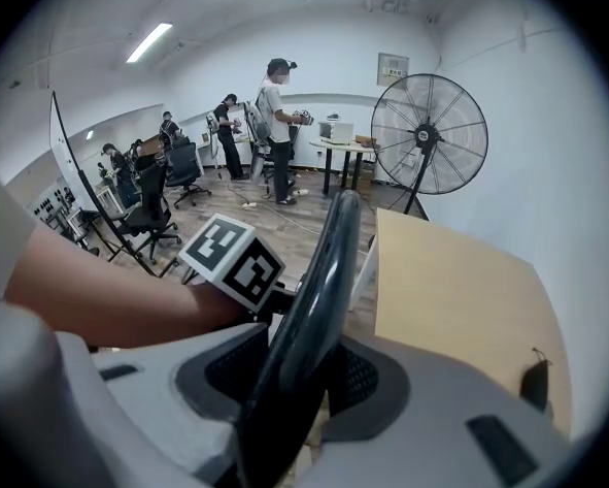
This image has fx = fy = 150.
When the point at (x=361, y=194) and the point at (x=231, y=213) are compared by distance to the camera, the closer is the point at (x=231, y=213).
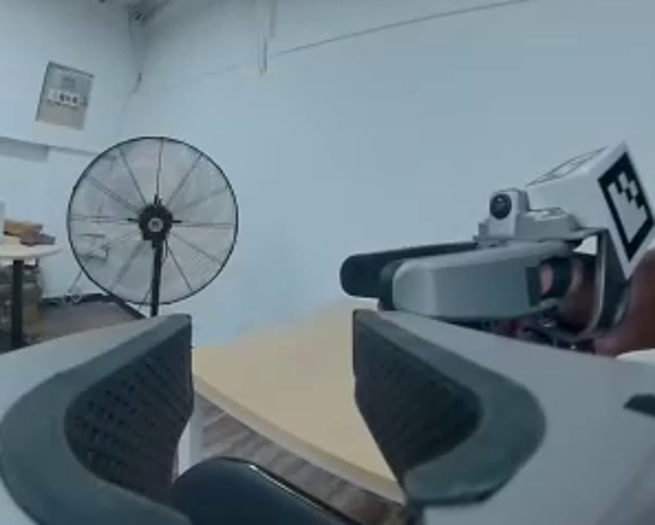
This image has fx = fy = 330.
When the point at (x=342, y=157) and the point at (x=256, y=285) are compared by distance to the camera, the closer is the point at (x=342, y=157).
